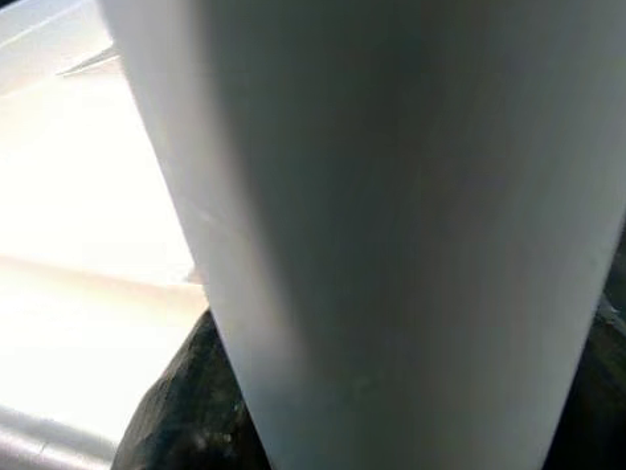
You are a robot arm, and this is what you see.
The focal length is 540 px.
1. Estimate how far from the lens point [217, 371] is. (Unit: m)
0.064 meters
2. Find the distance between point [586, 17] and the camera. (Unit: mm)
42 millimeters
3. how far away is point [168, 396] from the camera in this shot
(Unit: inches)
2.5 inches
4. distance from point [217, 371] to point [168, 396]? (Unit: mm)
6 millimeters
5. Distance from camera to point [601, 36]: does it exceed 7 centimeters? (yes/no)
no
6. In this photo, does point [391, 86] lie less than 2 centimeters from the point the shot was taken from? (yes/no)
no
